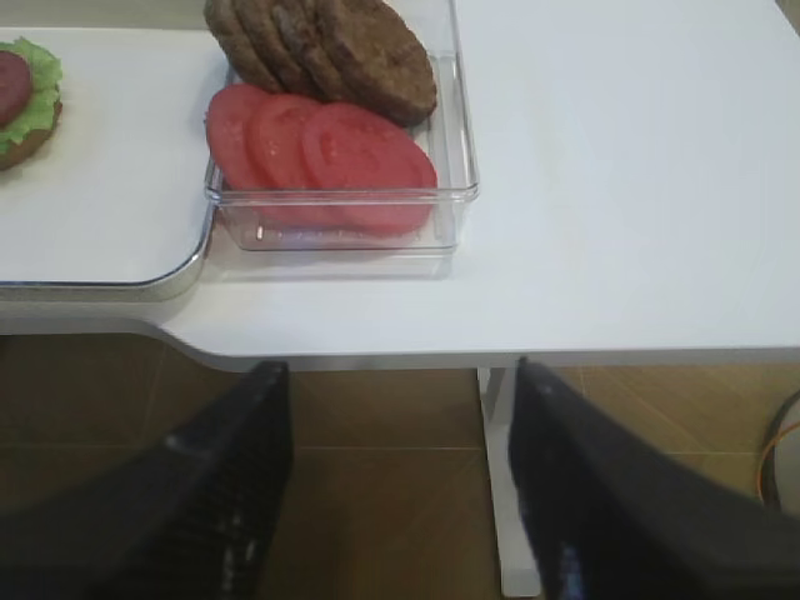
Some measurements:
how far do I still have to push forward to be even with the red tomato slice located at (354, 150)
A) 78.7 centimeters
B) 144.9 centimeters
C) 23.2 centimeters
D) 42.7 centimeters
C) 23.2 centimeters
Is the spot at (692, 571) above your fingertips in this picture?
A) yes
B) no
B) no
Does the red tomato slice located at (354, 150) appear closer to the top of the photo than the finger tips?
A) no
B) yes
B) yes
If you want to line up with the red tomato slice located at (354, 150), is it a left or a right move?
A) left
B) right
A) left
